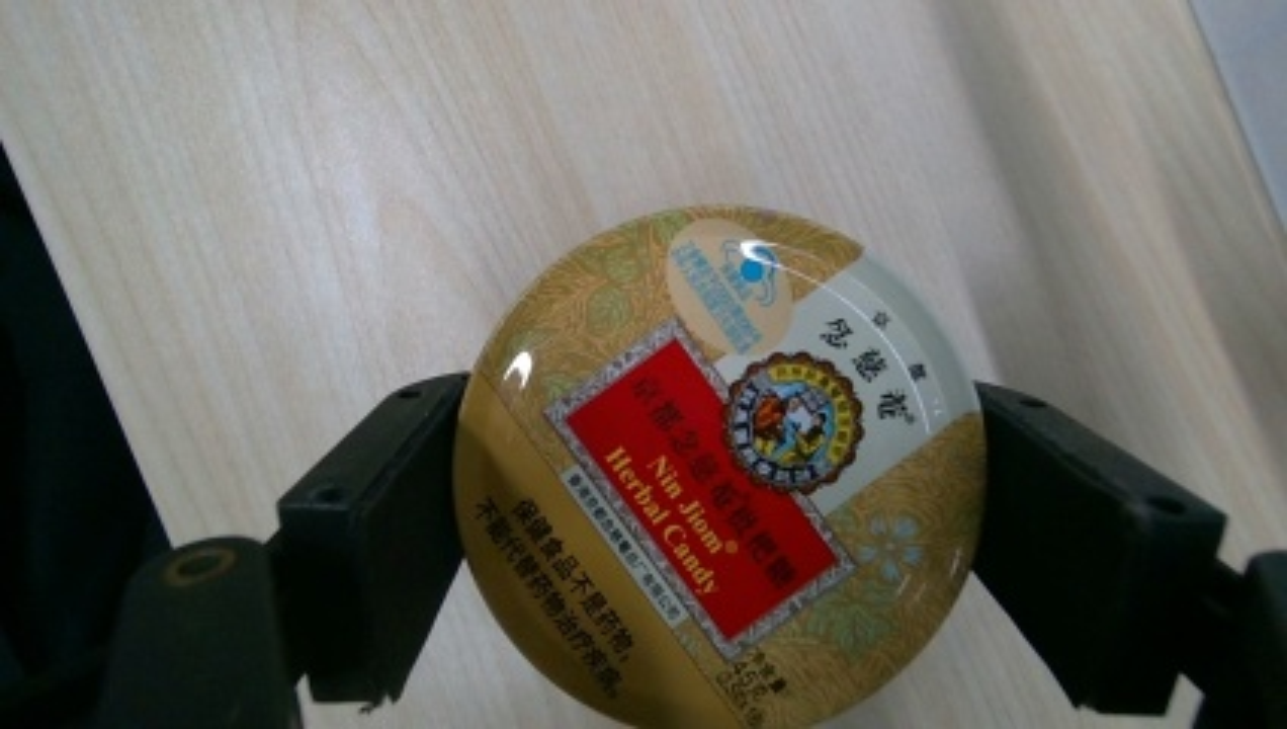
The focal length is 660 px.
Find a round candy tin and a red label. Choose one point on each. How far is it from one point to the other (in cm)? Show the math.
Round candy tin: at (720, 432), depth ≈ 7.3 cm
Red label: at (745, 548), depth ≈ 7.3 cm
Offset across the image ≈ 1.3 cm
Depth offset = 7.3 − 7.3 = 0.0 cm
Distance = √(offset across the image² + depth offset²) = √(1.3² + 0.0²) = 1.3 cm
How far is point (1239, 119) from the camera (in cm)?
12.9
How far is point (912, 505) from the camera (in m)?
0.073
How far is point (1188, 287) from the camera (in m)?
0.129
